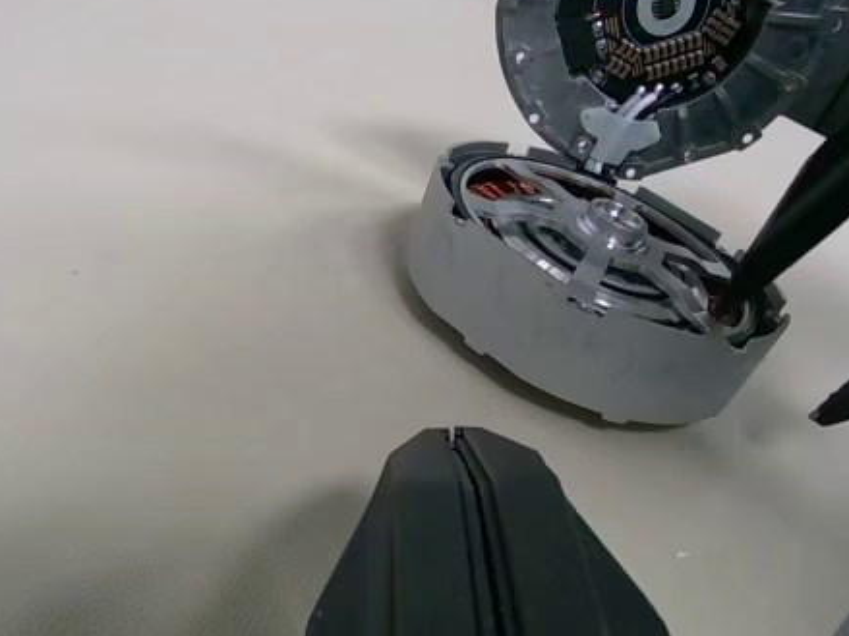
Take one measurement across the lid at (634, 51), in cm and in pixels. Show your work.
True size ≈ 7.7 cm
Edges: (499, 51), (820, 51)
Apparent size = 820 - 499 = 321 px
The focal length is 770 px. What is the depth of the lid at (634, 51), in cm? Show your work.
Depth = focal length · true size / apparent size = 770 · 7.7 / 321 = 18.5 cm
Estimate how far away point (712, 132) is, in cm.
19.6
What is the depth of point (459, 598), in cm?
6.3
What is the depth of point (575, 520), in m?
0.072
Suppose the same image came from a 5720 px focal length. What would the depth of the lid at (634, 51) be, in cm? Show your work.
Depth = focal length · true size / apparent size = 5720 · 7.7 / 321 = 137.2 cm
